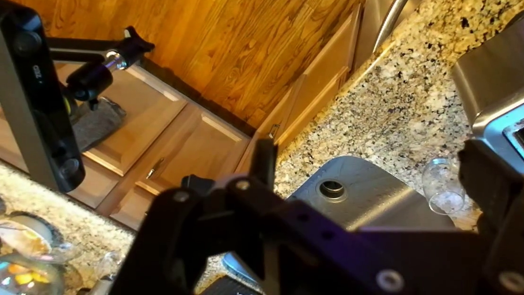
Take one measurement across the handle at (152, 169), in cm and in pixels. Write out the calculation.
Real size ~ 12.1 cm
Opposite edges: (146, 178), (163, 157)
Size in the image = sqrt((163 - 146)**2 + (178 - 157)**2) = 27 px
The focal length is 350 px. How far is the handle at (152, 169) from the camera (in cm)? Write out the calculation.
Distance = focal length * real size / size in the image = 350 * 12.1 / 27 = 156.9 cm
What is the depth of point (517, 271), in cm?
7.2
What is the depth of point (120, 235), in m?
1.26
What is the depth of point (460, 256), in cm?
8.7
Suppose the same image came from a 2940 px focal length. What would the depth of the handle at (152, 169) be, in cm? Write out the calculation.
Distance = focal length * real size / size in the image = 2940 * 12.1 / 27 = 1317.6 cm
